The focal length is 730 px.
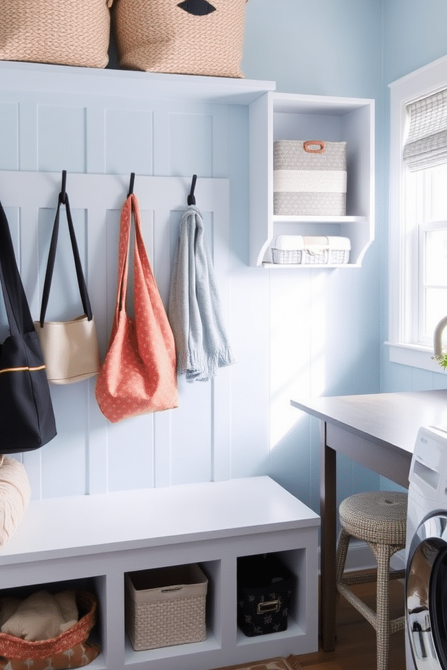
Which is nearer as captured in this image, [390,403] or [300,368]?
[390,403]

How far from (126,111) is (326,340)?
123cm

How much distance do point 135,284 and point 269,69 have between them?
106cm

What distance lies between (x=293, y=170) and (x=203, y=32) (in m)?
0.59

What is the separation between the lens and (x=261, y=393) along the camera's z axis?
299 cm

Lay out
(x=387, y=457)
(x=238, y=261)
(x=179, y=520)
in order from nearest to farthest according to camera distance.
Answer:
(x=387, y=457) → (x=179, y=520) → (x=238, y=261)

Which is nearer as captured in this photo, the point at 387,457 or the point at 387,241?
the point at 387,457

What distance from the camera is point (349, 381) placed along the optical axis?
314 cm

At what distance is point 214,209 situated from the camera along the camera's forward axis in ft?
9.33

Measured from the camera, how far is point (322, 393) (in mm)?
3098

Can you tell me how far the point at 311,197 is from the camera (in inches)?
109

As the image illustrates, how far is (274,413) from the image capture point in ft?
9.89

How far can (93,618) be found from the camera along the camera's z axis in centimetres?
236

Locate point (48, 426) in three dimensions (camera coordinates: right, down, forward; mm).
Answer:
(-603, 316, 2505)

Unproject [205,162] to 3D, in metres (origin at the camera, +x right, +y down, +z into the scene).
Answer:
(-0.07, -0.68, 2.84)

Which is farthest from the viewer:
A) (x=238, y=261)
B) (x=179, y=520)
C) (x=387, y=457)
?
(x=238, y=261)

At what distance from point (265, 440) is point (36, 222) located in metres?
1.26

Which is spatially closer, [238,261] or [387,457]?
[387,457]

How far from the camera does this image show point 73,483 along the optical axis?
2739mm

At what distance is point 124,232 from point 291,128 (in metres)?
0.84

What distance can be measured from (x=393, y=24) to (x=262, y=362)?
1.50 m

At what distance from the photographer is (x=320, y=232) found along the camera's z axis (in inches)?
119

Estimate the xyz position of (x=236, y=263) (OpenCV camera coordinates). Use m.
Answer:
(0.05, -0.29, 2.91)
